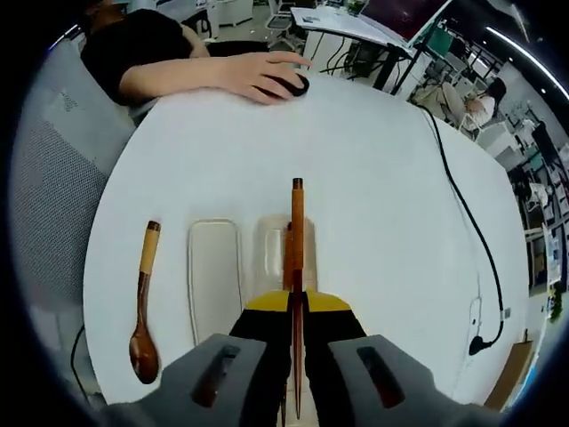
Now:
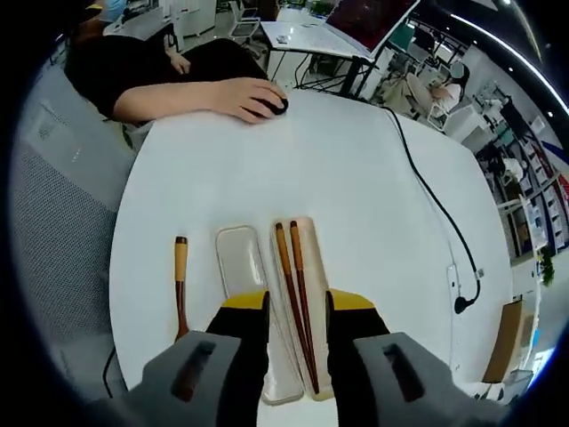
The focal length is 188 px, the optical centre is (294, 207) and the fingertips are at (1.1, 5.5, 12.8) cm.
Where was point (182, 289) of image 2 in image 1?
[146, 282]
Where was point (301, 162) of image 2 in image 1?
[314, 150]
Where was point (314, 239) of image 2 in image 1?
[311, 242]
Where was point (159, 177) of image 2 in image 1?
[149, 155]
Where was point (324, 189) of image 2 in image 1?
[337, 184]
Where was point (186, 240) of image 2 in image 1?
[158, 227]
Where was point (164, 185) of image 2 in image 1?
[151, 164]
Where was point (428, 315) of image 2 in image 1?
[439, 356]
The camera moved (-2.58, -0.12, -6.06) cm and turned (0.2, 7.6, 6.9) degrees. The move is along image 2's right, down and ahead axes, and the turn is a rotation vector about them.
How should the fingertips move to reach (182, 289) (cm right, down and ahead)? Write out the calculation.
Same point in image 1: (146, 282)
Lens distortion: too large to triangulate
Depth ≈ 17.4 cm
Right of the camera ≈ -12.9 cm
Down from the camera ≈ 9.5 cm
Offset = (right, down, depth) - fingertips = (-12.9, 9.5, 17.4) - (1.1, 5.5, 12.8) = (-14.0, 4.0, 4.6) cm
Would the fingertips close on that exact spot? no
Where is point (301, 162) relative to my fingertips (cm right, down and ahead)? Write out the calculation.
Same point in image 1: (314, 150)
Lens distortion: small
Corrected for the turn = (314, 150) rotated by (-0.2, -7.6, -6.9) degrees = (282, 150)
Parallax in x = 282 - 301 = -19 px
Pixels from centre = 282 - 294 = -12 px
Depth = (focal length * move right - pixels from centre * move ahead) / parallax = (188 * (-2.58) - (-12) * (-6.06)) / (-19) = (-485.04 - 72.72) / (-19) = -557.76 / (-19) = 29.4 cm
Right of the camera ≈ 1.2 cm
Down from the camera ≈ -7.2 cm
Offset = (right, down, depth) - fingertips = (1.2, -7.2, 29.4) - (1.1, 5.5, 12.8) = (0.1, -12.7, 16.6) cm
Would the fingertips close on that exact spot? no
